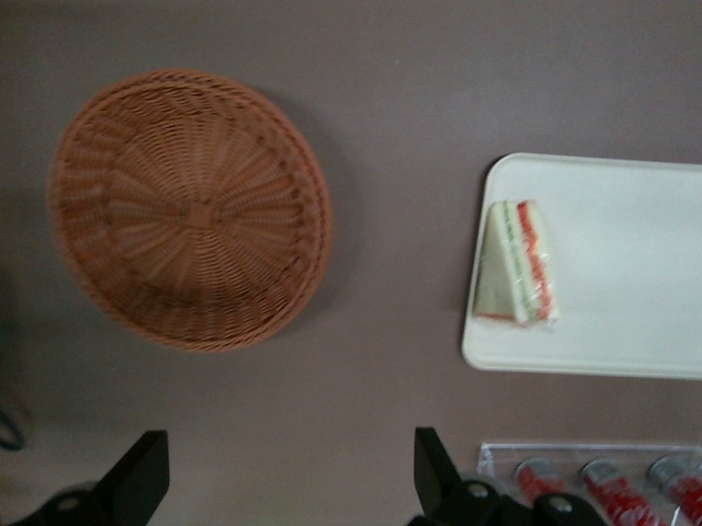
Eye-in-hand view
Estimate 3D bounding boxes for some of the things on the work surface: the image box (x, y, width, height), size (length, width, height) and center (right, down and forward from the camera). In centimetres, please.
brown wicker basket: [49, 70, 283, 282], [28.4, 28.2, 5.7], [-16.7, -5.0, 46.8] cm

